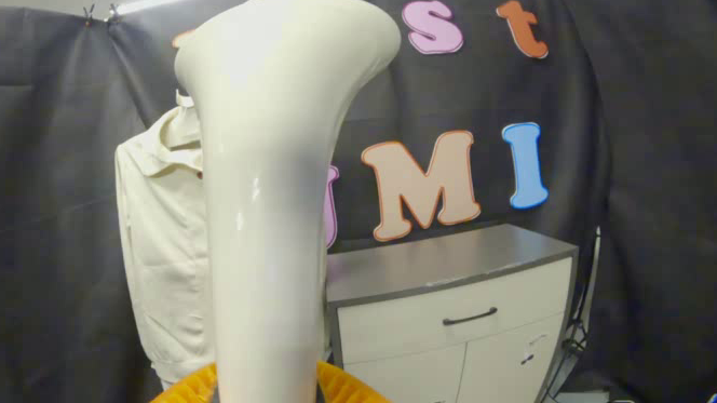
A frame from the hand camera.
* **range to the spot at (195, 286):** 60.0 centimeters
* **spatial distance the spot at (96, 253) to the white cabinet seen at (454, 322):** 82.7 centimeters
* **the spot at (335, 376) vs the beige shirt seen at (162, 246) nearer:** the spot at (335, 376)
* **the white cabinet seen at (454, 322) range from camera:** 61.3 centimeters
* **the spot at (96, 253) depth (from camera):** 67.8 centimeters
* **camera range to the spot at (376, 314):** 59.4 centimeters
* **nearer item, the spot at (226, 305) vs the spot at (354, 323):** the spot at (226, 305)
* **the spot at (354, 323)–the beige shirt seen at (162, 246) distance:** 39.8 centimeters
